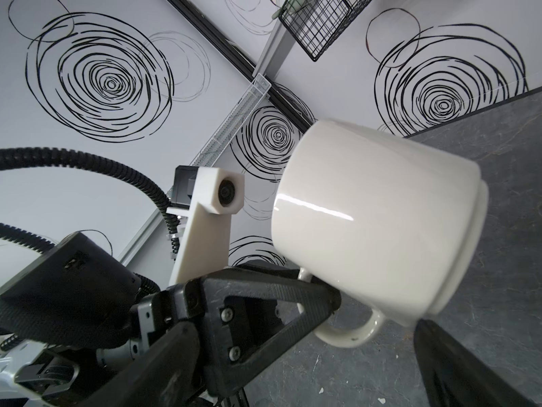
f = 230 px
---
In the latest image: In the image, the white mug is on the right.
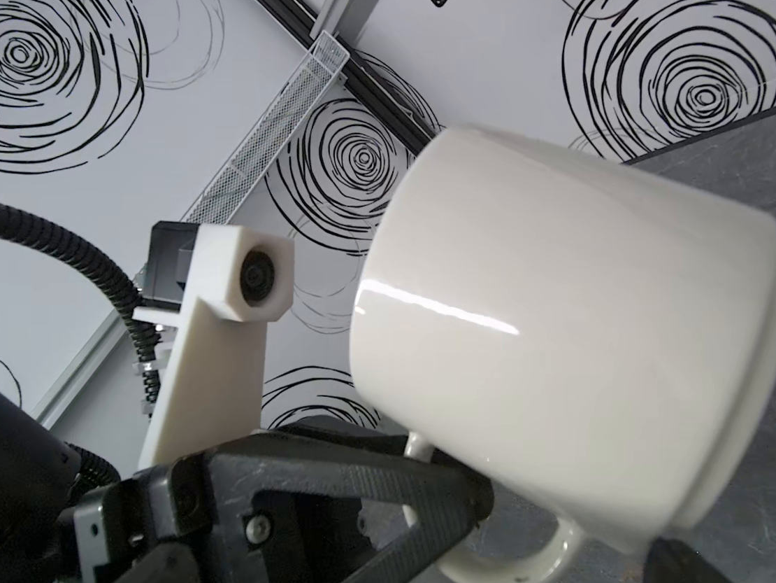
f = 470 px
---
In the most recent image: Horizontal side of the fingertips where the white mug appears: right
